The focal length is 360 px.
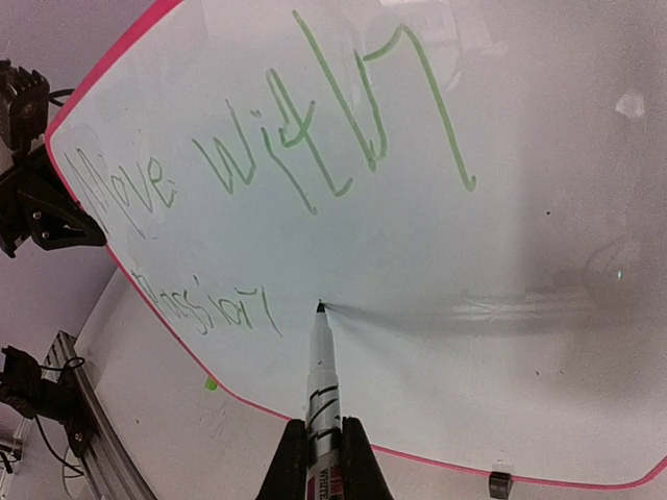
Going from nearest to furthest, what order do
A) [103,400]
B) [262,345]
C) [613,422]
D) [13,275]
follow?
[613,422]
[262,345]
[103,400]
[13,275]

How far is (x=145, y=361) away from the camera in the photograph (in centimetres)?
44.5

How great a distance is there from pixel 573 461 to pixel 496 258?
0.145 meters

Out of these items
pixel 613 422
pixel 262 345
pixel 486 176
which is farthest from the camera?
pixel 262 345

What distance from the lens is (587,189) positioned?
6.4cm

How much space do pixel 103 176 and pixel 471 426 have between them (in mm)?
225

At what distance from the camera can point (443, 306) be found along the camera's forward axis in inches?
4.28

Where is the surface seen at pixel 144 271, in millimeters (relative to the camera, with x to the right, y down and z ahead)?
(-119, 13, 214)

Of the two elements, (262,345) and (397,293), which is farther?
(262,345)

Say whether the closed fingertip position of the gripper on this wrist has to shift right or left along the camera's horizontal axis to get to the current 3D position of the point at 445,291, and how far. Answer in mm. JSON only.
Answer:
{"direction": "right", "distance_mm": 34}

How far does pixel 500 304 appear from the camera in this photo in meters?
0.097

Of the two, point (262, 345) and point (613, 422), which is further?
point (262, 345)

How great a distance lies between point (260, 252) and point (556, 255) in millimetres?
101

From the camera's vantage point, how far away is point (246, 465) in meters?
0.294

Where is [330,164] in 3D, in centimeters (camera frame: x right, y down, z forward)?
(0.1, -2.3, 9.4)

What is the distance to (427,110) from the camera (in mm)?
72

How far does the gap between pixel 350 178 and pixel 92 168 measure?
151mm

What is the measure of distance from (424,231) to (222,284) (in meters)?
0.109

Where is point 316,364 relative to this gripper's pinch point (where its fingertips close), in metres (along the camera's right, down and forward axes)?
(-0.005, -0.016, 0.015)

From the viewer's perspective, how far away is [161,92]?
0.104 m

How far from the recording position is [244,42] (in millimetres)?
79

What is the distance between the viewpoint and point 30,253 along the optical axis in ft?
1.685

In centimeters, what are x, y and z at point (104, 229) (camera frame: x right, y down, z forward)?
(-14.6, -1.4, 20.6)

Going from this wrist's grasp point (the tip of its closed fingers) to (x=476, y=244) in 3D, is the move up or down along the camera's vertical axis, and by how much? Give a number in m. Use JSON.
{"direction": "up", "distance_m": 0.053}

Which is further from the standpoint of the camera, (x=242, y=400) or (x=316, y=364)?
(x=242, y=400)

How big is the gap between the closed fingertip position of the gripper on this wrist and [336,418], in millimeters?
8
